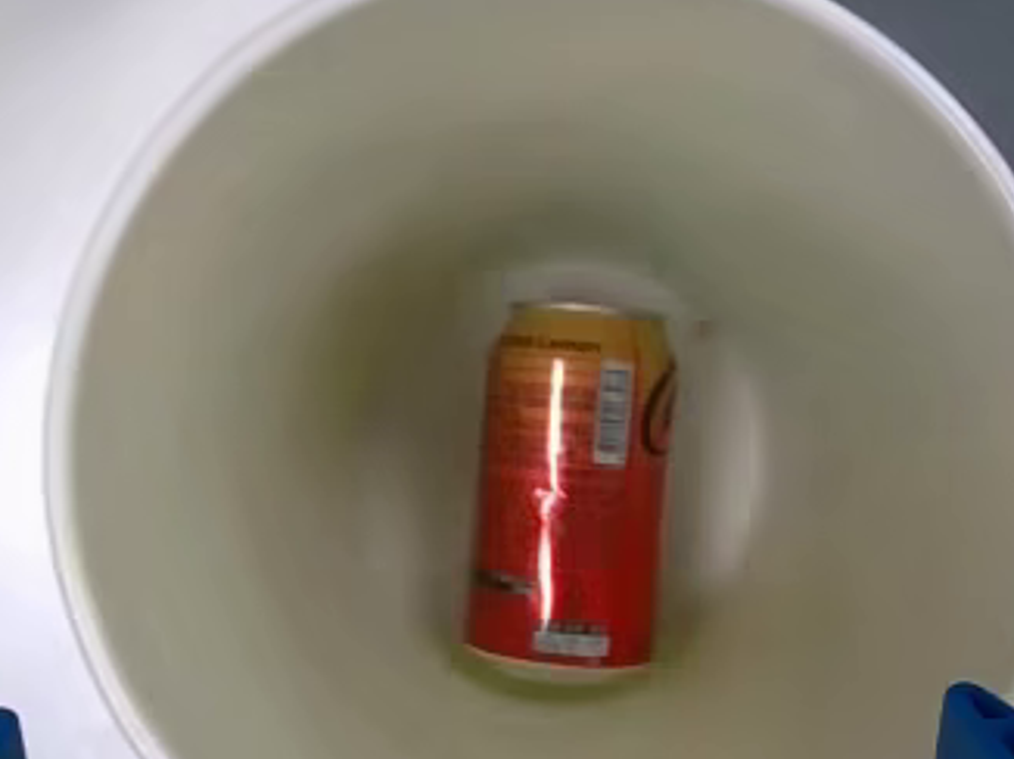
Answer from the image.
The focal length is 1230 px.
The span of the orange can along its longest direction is 116 millimeters.
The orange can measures 60 millimeters across.
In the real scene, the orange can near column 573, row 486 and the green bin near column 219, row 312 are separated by 131 millimeters, point to point.
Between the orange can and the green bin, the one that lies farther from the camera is the orange can.
